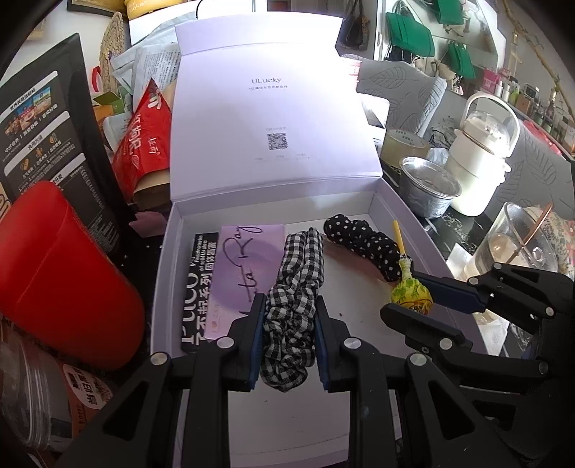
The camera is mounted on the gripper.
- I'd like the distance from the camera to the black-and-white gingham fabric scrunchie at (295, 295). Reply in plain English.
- It's 10.8 centimeters away.
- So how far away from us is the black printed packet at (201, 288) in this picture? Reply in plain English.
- Roughly 17.4 centimeters from the viewpoint.
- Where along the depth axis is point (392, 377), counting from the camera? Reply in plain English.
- Roughly 6.2 centimeters from the viewpoint.
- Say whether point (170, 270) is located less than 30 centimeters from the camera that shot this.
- Yes
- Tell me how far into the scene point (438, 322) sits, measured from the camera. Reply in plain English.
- Somewhere near 9.1 centimeters.
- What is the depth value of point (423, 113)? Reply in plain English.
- I'd say 38.5 centimeters.
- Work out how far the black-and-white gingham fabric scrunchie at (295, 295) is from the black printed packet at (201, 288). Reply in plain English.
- Straight line: 10.2 centimeters.
